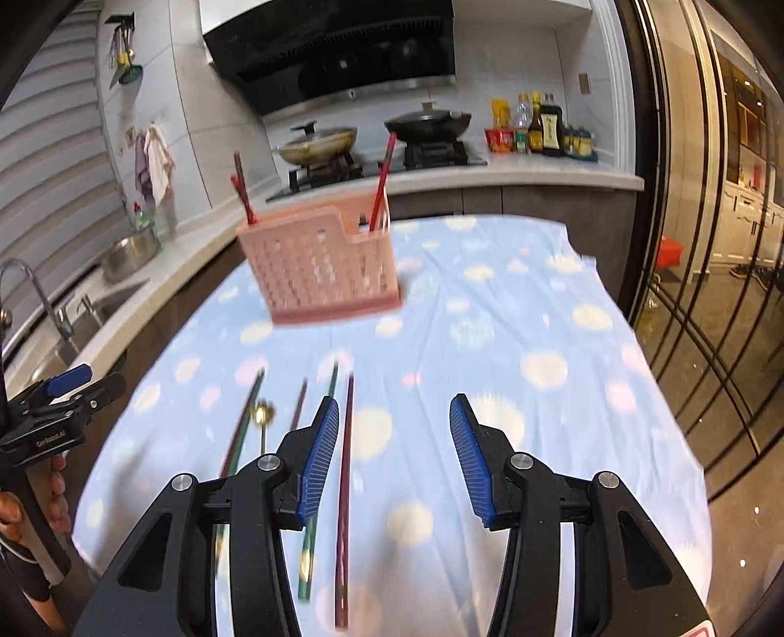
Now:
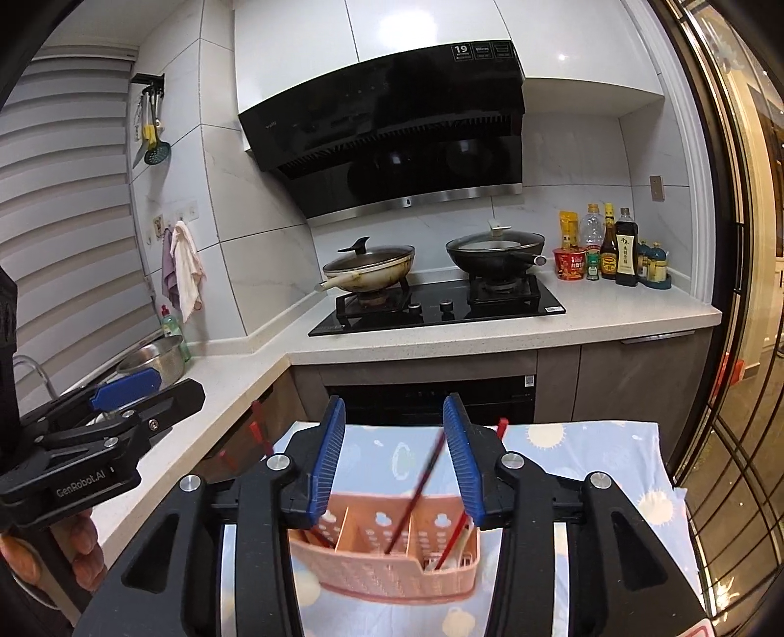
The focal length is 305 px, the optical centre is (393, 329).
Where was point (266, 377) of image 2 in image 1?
[228, 231]
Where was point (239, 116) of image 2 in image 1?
[203, 36]
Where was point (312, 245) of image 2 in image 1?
[266, 139]
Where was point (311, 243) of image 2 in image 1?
[265, 138]
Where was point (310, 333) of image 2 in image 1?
[267, 199]
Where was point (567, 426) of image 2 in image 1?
[479, 219]
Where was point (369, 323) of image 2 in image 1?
[316, 185]
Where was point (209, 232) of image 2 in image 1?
[180, 126]
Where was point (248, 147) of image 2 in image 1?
[211, 60]
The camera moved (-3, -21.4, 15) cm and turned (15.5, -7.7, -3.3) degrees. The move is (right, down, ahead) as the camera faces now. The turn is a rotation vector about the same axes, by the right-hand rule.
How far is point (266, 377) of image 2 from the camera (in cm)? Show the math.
Same point in image 1: (228, 231)
Lens distortion: too large to triangulate
Depth by eye ≈ 74.0 cm
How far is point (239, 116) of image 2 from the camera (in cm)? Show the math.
Same point in image 1: (203, 36)
Lens distortion: too large to triangulate
Depth by eye ≈ 74.2 cm
